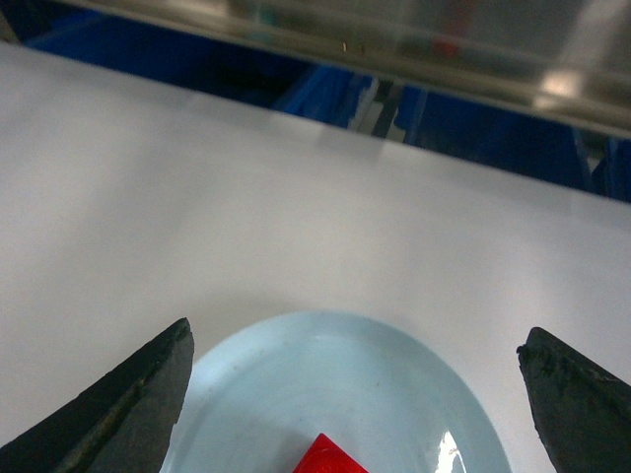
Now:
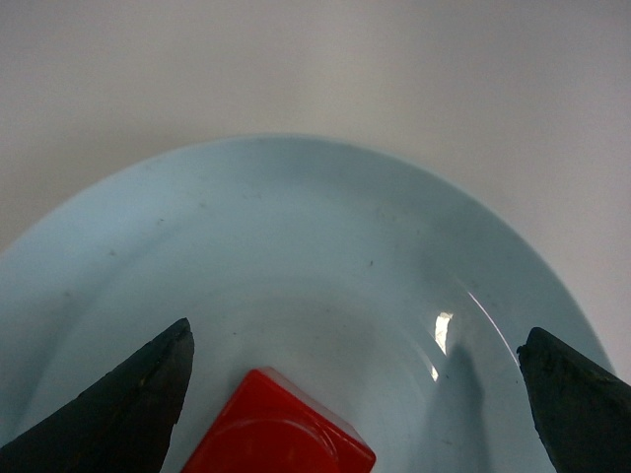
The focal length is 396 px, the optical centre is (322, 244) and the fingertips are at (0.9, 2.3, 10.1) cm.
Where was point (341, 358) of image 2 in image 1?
[359, 439]
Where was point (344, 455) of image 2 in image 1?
out of view
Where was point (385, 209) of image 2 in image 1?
[386, 353]
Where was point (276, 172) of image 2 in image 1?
[327, 328]
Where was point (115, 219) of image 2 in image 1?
[239, 350]
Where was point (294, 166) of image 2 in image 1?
[337, 326]
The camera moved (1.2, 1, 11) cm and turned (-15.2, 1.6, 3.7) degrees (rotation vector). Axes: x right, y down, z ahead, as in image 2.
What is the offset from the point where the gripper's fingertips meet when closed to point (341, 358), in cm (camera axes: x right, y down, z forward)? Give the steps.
In image 1: (359, 439)
Lens distortion: small
Corrected for the turn = (359, 439) rotated by (15.2, -1.6, -3.7) degrees = (353, 319)
Shift in y = 319 − 358 = -39 px
Pixels from centre = 319 − 244 = 75 px
Depth = (focal length × move down − pixels from centre × move ahead) / shift = (396 × 1 − 75 × 11) / (-39) = (396 − 825) / (-39) = -429 / (-39) = 11.0 cm
Right of the camera = (x − centre x) × depth / focal length = (341 − 322) × 11.0 / 396 = 0.5 cm
Down from the camera = (y − centre y) × depth / focal length = (358 − 244) × 11.0 / 396 = 3.2 cm
From the fingertips = (right, down, depth) − fingertips = (0.5, 3.2, 11.0) − (0.9, 2.3, 10.1) = (-0.4, 0.9, 0.9) cm
Would the fingertips close on that exact spot? maybe
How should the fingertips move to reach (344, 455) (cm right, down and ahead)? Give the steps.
In image 1: out of view, so can't triangulate
Estimated depth ≈ 9.7 cm
Right of the camera = (x − centre x) × depth / focal length = (344 − 322) × 9.7 / 396 = 0.5 cm
Down from the camera = (y − centre y) × depth / focal length = (455 − 244) × 9.7 / 396 = 5.2 cm
From the fingertips = (right, down, depth) − fingertips = (0.5, 5.2, 9.7) − (0.9, 2.3, 10.1) = (-0.4, 2.9, -0.4) cm
Would the fingertips close on that exact spot? no
